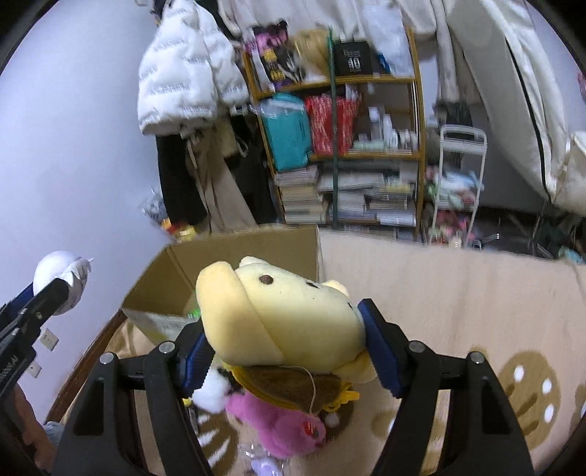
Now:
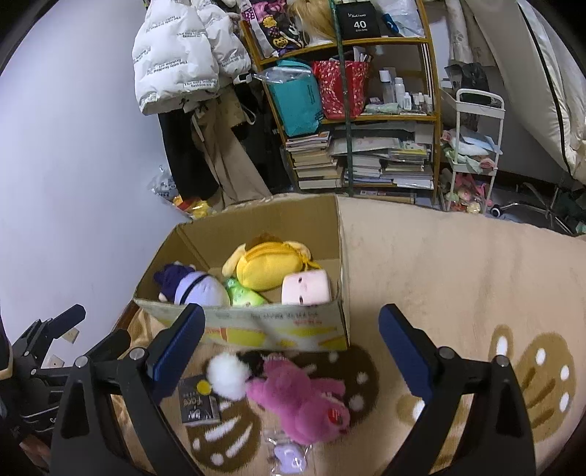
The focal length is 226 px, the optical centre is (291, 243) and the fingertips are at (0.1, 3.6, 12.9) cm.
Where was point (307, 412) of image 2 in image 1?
[283, 424]
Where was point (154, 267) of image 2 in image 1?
[141, 284]
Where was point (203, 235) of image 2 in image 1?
[191, 258]
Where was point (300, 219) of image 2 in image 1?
[282, 248]
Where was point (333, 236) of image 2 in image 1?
[312, 263]
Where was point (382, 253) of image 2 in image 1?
[358, 281]
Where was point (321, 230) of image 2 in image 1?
[301, 259]
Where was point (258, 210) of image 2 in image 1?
[243, 239]
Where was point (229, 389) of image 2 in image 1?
[208, 401]
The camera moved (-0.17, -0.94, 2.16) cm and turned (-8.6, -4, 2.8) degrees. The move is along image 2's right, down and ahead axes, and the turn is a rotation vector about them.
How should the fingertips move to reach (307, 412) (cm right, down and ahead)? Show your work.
In image 1: (283, 424)
Lens distortion: too large to triangulate
Depth by eye ~ 16.0 cm
Right of the camera ~ 1.4 cm
Down from the camera ~ 15.1 cm
Offset = (right, down, depth) - fingertips = (1.4, 15.1, 16.0) - (0.1, 3.6, 12.9) = (1.3, 11.5, 3.1) cm
If I closed now, would that point be between the fingertips? no
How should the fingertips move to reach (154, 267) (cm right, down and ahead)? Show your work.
In image 1: (141, 284)
Lens distortion: too large to triangulate
Depth by eye ~ 26.1 cm
Right of the camera ~ -18.5 cm
Down from the camera ~ 3.3 cm
Offset = (right, down, depth) - fingertips = (-18.5, 3.3, 26.1) - (0.1, 3.6, 12.9) = (-18.6, -0.3, 13.2) cm
If I closed now, would that point be between the fingertips? no
